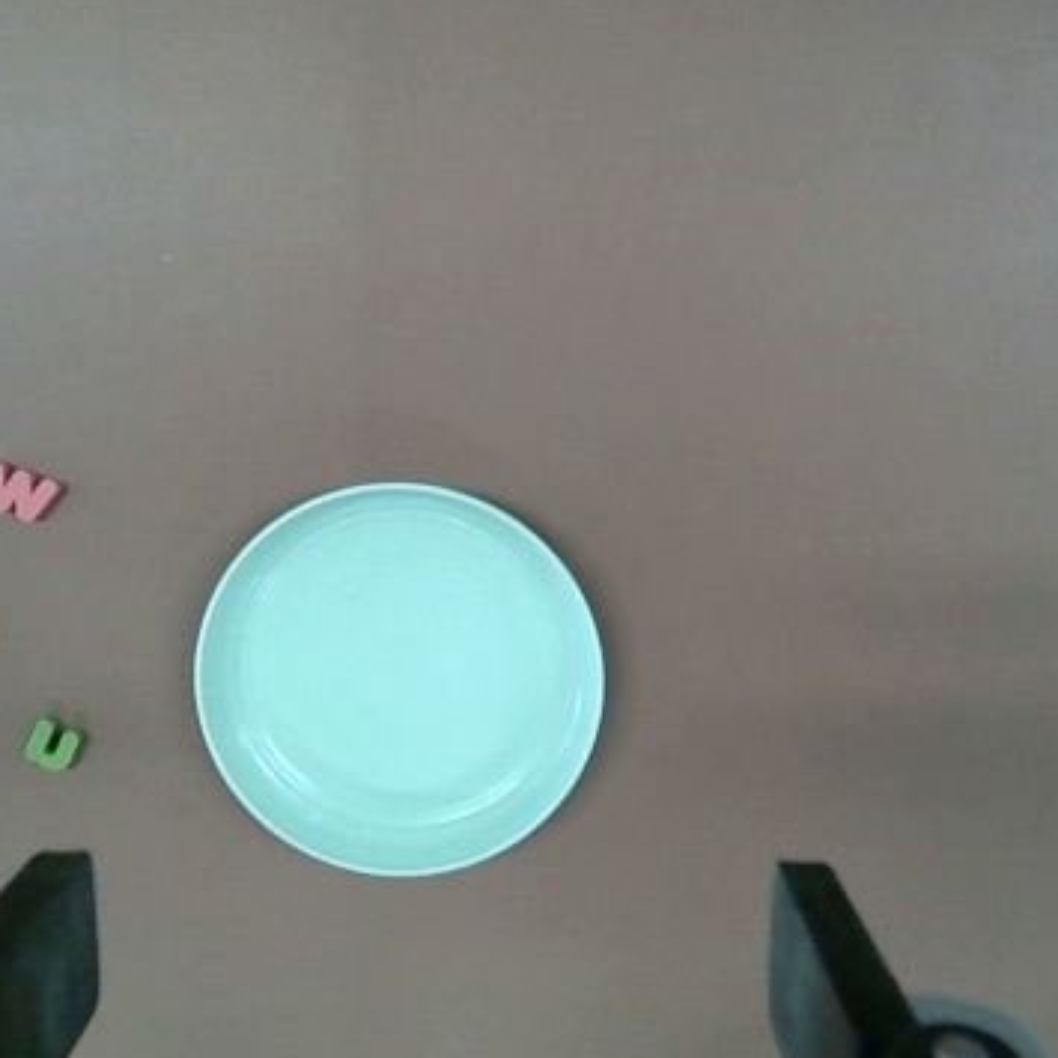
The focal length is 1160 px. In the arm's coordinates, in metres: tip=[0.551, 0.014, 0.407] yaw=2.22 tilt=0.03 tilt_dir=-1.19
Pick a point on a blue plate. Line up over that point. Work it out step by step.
Blue plate: pixel (397, 654)
Where the gripper would land: (512, 497)
Gap right in the image ~ -0.059 m
Gap up in the image ~ -0.077 m
Image right, in the arm's axes = (cos(yaw), sin(yaw)) = (cos(2.22), sin(2.22)) = (-0.605, 0.797)
Image up, in the arm's axes = (-sin(yaw), cos(yaw)) = (-0.797, -0.605)
Move = gap right * image right + gap up * image up = -0.059 * (-0.605, 0.797) + (-0.077) * (-0.797, -0.605) = (0.097, 0.000) m
Target = tip + move = (0.551, 0.014) + (0.097, 0.000) = (0.648, 0.014) m
Length of the move = sqrt(0.097**2 + 0.000**2) = 0.097 m
Lined up before moving (within 0.02 m)? 0.097 >= 0.02, so no
